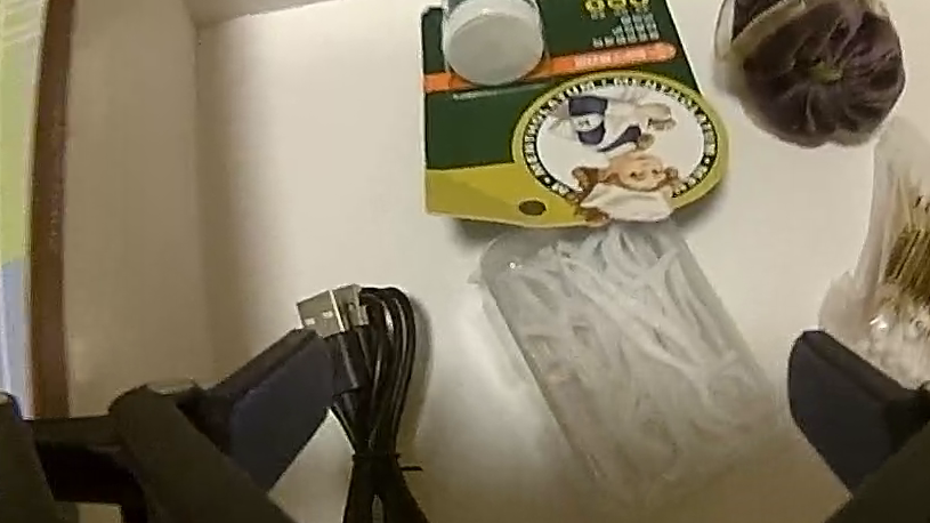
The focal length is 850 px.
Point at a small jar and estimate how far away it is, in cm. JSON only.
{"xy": [491, 17], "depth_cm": 26.1}
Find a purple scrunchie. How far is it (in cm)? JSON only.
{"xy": [819, 63], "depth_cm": 25.8}
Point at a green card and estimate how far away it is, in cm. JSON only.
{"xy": [568, 143], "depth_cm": 25.7}
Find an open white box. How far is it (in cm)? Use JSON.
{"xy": [146, 6], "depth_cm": 23.4}
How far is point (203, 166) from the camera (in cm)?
26.4
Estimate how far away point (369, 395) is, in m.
0.22
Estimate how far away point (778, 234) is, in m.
0.27
